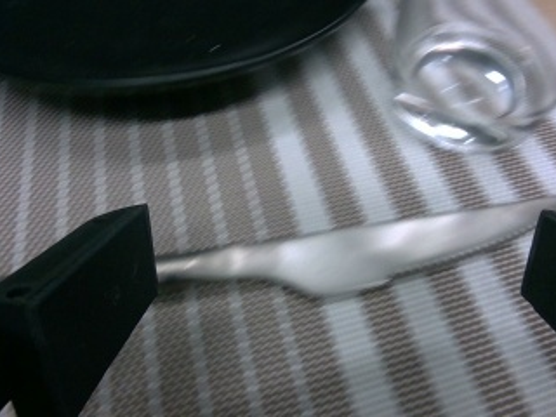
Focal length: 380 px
In this image, the depth of the silver table knife at (353, 252) is roughly 11.7 centimeters.
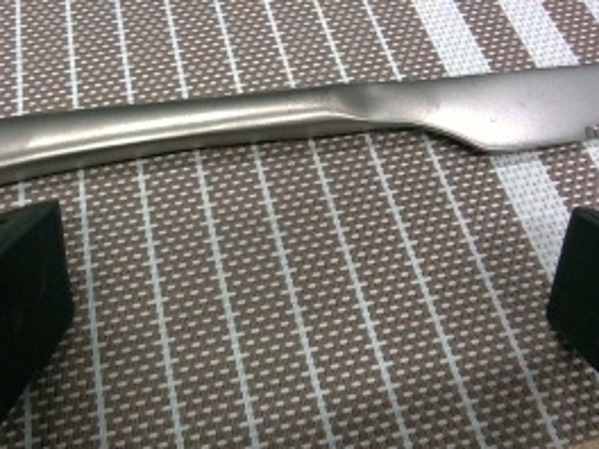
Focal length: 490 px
In this image, the depth of the steel knife at (237, 128) is roughly 10.6 centimeters.
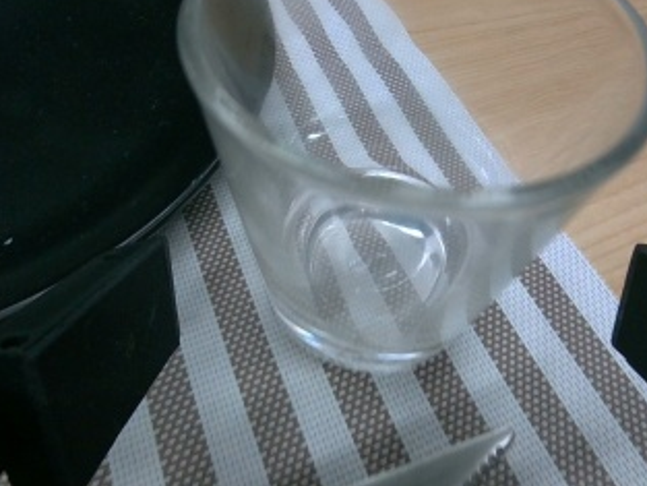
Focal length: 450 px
In this image, the depth of pixel (40, 154) is roughly 15.4 centimeters.
